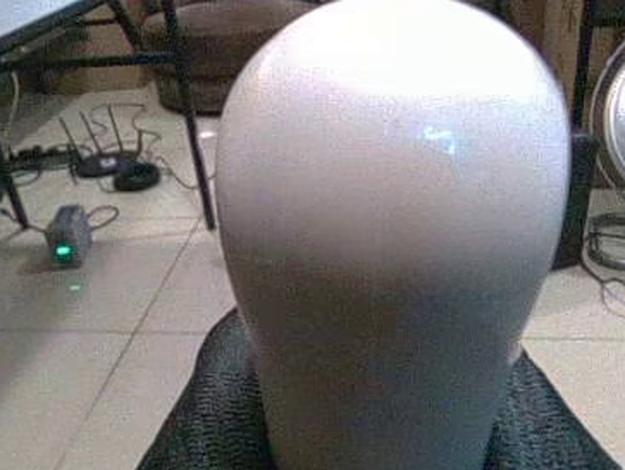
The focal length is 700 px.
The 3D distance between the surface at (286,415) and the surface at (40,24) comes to 0.987 m.
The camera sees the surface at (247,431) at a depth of 0.062 m.
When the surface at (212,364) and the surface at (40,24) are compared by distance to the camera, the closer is the surface at (212,364).
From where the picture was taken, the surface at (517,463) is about 0.063 m away.
